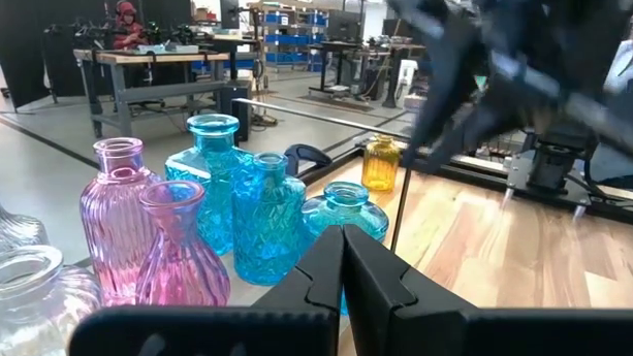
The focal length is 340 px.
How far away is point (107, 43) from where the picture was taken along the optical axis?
11.758ft

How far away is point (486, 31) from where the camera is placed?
18.8cm

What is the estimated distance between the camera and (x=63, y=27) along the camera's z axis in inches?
152.05

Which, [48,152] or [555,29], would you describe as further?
[48,152]

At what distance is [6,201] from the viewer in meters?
2.21

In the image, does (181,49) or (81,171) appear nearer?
(81,171)

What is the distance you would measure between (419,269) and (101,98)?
4465 mm

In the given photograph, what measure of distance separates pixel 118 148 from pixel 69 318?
10.3cm

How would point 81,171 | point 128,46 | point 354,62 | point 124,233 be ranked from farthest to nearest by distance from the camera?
point 354,62, point 128,46, point 81,171, point 124,233

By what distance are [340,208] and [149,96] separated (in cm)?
369.0

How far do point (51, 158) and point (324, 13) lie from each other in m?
4.38

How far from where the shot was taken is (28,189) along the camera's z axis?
2396 mm

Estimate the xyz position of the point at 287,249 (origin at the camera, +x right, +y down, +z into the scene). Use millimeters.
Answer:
(-24, 60, 279)

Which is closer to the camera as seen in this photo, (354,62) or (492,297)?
(492,297)

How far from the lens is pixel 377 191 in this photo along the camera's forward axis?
600 millimetres

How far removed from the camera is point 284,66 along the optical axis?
578.3 centimetres

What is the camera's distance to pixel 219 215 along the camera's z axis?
294 mm

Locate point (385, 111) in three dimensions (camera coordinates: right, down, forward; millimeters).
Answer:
(1038, -991, 5045)

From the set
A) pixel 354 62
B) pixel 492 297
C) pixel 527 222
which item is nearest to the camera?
pixel 492 297

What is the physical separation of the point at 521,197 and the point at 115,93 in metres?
3.63

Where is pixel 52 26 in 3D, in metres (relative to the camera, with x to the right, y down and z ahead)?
(-3.031, -1.741, 3.799)

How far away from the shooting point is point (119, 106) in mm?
3286

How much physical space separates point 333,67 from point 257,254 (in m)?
6.06
